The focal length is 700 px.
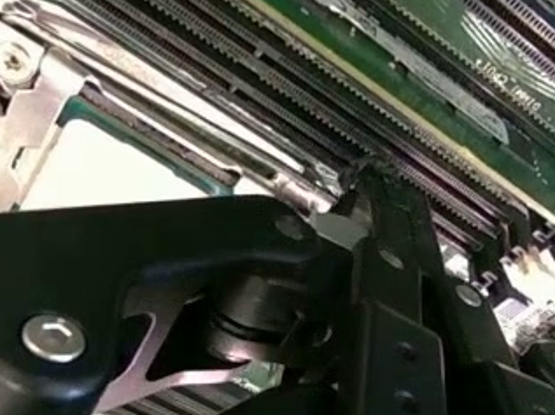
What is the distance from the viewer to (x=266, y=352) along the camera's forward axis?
0.11 m

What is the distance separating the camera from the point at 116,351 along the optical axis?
0.256ft

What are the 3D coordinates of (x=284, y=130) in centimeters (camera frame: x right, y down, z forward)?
(0.2, -1.7, 15.9)

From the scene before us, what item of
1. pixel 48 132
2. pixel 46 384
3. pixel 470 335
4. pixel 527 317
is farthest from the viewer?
pixel 527 317

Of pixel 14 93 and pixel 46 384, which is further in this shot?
pixel 14 93

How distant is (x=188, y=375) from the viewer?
0.11m

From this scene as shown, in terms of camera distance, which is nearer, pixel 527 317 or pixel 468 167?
pixel 468 167

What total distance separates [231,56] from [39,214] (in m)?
0.07

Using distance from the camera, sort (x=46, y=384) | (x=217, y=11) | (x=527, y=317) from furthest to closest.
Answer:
1. (x=527, y=317)
2. (x=217, y=11)
3. (x=46, y=384)

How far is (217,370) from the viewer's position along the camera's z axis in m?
0.11

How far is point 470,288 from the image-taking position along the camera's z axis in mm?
127

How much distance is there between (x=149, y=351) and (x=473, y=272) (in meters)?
0.09

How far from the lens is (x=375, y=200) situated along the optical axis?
0.14m

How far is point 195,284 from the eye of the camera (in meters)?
0.10

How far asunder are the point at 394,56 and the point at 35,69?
7.9cm

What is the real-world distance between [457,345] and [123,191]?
0.310ft

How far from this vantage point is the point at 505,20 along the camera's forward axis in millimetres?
129

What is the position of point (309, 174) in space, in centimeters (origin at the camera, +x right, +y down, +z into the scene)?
(0.8, -0.8, 16.7)

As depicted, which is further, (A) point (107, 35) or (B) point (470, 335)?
(A) point (107, 35)

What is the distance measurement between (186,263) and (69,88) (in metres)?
0.08

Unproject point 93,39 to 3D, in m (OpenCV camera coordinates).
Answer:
(-0.039, -0.035, 0.153)

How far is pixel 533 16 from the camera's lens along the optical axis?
127 mm

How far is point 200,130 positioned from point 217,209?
0.05 m
